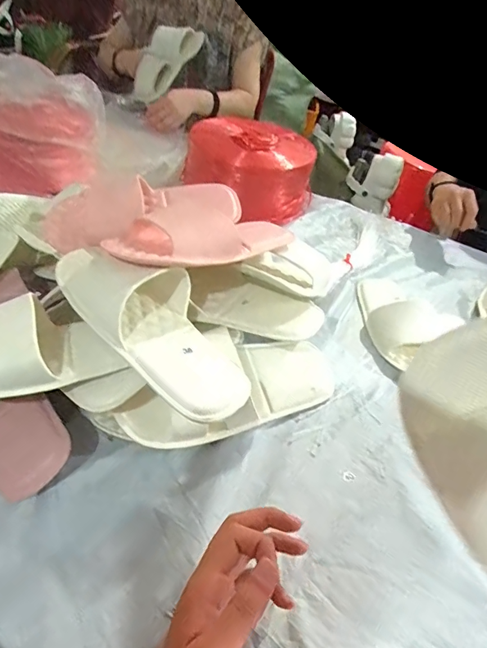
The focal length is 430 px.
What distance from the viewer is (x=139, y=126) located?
3.481 feet

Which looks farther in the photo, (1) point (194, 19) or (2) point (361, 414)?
(1) point (194, 19)

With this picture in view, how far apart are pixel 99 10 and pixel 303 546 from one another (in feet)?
8.20

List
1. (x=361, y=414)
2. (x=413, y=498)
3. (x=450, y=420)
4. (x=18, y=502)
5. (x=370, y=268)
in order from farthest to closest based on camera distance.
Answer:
(x=370, y=268), (x=361, y=414), (x=413, y=498), (x=18, y=502), (x=450, y=420)

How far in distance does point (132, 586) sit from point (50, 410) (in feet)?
0.60

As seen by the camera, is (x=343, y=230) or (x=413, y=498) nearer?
(x=413, y=498)

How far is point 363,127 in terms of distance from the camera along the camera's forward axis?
4.776ft

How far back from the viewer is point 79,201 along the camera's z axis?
0.54 m

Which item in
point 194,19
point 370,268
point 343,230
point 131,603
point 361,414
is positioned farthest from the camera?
point 194,19

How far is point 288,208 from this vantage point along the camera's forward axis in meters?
0.92

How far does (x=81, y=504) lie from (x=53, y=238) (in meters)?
0.32

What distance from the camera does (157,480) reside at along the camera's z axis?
43.2 centimetres

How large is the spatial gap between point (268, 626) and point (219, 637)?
98 millimetres

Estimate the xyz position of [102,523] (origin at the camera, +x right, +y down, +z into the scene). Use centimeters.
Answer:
(-13.0, 18.4, 39.7)

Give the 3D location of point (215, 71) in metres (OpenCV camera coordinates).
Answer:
(-0.084, -0.759, 1.294)

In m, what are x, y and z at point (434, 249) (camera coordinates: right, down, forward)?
(0.405, -0.159, 0.910)

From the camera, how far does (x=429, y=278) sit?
0.82 meters

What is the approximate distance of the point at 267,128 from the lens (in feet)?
3.08

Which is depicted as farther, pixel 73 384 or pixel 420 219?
pixel 420 219

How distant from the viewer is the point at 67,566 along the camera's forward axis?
370mm

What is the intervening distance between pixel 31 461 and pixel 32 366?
9.8cm

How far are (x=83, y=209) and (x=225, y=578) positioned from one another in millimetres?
435

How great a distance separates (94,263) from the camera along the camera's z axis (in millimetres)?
438
